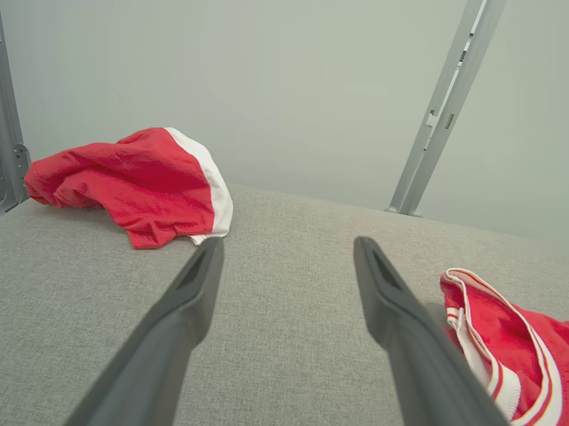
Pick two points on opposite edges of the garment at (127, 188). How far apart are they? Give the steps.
Actual span ≈ 11.6 cm
Opposite edges: (115, 143), (143, 247)
Apparent span = √((143 - 115)² + (247 - 143)²) = 108 px
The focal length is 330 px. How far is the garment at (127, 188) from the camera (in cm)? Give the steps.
Distance = focal length × actual span / apparent span = 330 × 11.6 / 108 = 35.4 cm
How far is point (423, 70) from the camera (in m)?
0.710
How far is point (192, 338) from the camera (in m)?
0.080
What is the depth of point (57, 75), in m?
0.725
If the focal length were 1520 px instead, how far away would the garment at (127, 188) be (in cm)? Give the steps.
Distance = focal length × actual span / apparent span = 1520 × 11.6 / 108 = 163.3 cm
